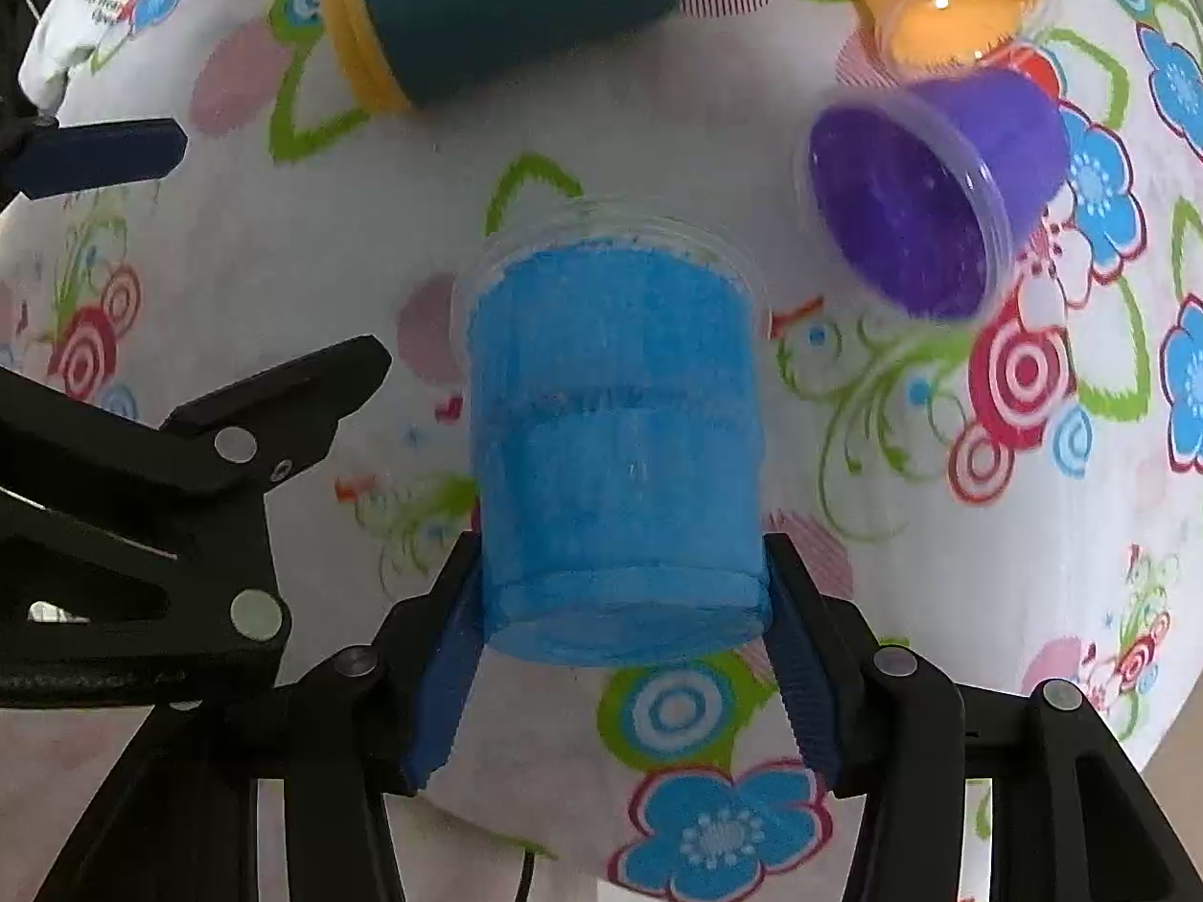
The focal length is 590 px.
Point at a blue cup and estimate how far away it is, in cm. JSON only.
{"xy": [617, 451], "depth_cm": 9.6}
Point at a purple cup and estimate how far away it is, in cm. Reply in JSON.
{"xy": [926, 193], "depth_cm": 14.5}
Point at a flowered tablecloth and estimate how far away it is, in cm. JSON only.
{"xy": [916, 509], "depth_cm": 18.2}
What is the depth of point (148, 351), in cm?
18.4
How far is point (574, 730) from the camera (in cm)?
18.2
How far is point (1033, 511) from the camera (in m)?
0.181
